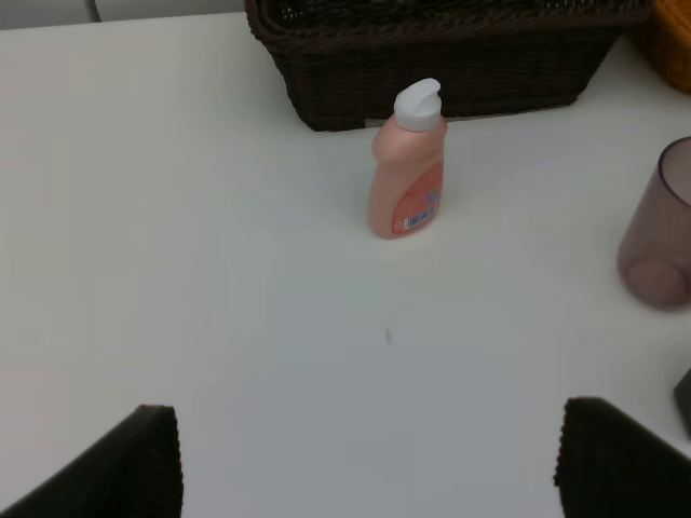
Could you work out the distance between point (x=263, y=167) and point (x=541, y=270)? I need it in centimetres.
Roughly 22.4 centimetres.
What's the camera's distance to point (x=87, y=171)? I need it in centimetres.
The depth is 51.1 centimetres.
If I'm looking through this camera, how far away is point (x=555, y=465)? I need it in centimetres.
36.8 centimetres, roughly.
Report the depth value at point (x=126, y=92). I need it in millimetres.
It's roughly 572 millimetres from the lens.
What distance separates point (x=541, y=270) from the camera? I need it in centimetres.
45.3 centimetres.
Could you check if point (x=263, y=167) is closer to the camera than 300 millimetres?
no
